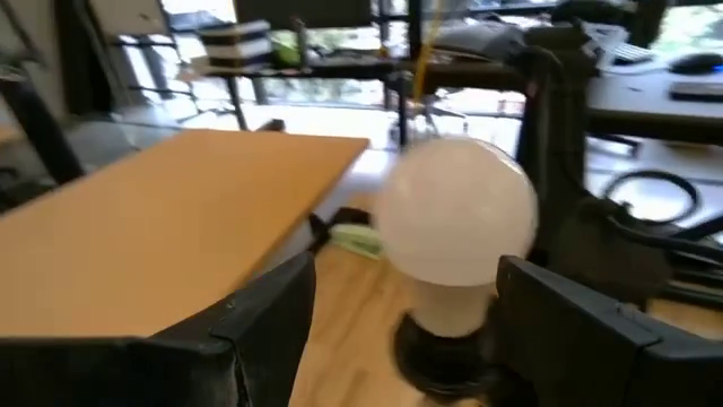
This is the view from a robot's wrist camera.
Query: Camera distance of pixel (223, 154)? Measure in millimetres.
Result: 1086
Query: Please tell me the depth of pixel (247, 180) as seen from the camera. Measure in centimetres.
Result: 93.6
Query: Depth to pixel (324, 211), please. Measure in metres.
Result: 0.893
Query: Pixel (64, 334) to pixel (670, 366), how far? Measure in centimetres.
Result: 72.3
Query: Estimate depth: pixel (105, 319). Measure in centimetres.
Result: 56.8
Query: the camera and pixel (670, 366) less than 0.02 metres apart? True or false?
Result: false
